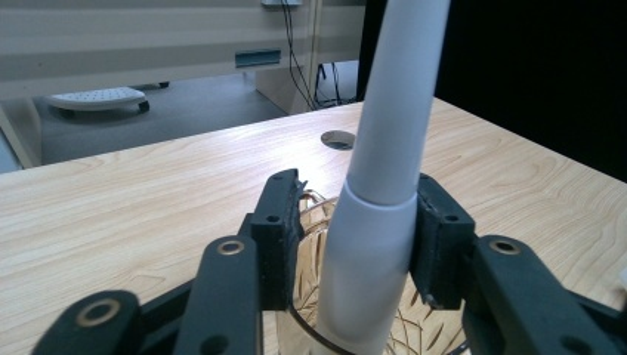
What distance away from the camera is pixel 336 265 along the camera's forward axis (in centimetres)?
8.9

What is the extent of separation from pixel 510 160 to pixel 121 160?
1.461 feet

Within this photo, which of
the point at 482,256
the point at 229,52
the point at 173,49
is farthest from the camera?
the point at 229,52

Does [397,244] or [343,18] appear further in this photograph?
[343,18]

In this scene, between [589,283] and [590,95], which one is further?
[590,95]

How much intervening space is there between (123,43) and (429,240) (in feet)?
4.17

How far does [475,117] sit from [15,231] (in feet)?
1.83

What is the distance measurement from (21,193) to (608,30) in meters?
1.18

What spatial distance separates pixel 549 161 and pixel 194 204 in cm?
42.3

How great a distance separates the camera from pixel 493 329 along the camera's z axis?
0.219 feet

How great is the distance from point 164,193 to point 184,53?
3.516 feet

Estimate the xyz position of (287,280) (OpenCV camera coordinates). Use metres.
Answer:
(-0.007, 0.026, 0.080)

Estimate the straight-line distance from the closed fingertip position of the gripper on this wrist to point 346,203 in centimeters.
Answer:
3.0

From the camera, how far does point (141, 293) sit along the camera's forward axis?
208 mm

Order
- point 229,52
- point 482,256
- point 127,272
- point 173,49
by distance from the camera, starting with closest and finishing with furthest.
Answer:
1. point 482,256
2. point 127,272
3. point 173,49
4. point 229,52

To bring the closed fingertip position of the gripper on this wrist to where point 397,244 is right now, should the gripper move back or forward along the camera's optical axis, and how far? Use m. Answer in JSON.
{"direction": "back", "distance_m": 0.030}

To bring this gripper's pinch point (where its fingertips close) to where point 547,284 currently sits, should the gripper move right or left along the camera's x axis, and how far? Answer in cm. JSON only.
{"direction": "right", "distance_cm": 3.4}

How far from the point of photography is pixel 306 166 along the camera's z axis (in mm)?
346

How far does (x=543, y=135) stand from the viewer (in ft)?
3.23

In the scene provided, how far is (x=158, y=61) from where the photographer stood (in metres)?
1.15

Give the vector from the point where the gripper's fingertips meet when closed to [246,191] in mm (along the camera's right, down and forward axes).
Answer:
(-73, 5, 188)

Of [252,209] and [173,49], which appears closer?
[252,209]

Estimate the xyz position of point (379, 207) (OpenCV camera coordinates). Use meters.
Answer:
(0.016, 0.007, 0.080)

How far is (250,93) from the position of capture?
189.6 centimetres

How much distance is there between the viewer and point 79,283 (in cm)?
21.0

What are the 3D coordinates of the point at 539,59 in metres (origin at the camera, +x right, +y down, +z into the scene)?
(0.669, -0.350, 0.945)

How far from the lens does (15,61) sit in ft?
3.08
